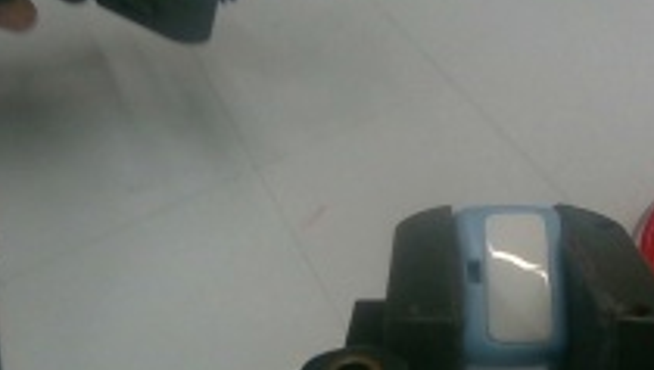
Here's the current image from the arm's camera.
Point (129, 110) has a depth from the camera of 33.6 centimetres.
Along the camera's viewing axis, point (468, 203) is 24.5 centimetres out.
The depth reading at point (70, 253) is 27.8 centimetres.
